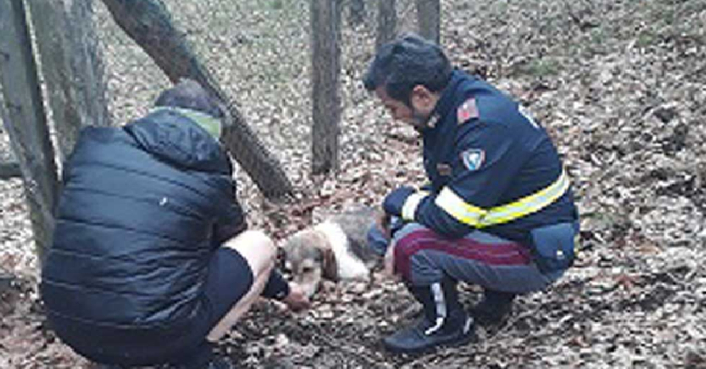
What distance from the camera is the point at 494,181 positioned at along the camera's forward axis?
380cm

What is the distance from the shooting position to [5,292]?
438cm

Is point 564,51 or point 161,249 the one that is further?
point 564,51

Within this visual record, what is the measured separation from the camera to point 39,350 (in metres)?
4.15

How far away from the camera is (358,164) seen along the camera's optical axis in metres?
7.15

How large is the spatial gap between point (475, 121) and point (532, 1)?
9.29 metres

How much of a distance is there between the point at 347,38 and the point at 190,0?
2471 millimetres

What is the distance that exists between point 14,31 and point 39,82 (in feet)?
0.90

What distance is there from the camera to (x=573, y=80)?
834 cm

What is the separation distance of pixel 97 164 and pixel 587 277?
8.54ft

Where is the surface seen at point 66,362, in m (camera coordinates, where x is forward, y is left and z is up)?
(4.09, 1.36, -0.85)

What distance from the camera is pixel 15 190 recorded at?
8.25 meters

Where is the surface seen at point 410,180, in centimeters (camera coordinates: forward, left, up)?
(652, -43, 3)

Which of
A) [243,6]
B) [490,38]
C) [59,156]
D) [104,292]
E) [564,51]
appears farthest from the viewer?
[243,6]

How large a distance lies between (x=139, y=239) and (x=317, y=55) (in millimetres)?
3030

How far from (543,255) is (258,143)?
95.3 inches

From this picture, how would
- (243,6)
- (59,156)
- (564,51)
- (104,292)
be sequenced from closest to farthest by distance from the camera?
(104,292) < (59,156) < (564,51) < (243,6)

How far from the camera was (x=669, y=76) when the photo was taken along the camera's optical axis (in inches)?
299

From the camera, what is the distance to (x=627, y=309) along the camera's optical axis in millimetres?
4178

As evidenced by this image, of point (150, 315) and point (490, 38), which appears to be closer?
point (150, 315)

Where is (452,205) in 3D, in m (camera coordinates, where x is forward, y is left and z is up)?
(3.84, -0.44, -0.09)

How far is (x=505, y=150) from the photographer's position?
3797mm

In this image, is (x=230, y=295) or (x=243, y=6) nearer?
(x=230, y=295)
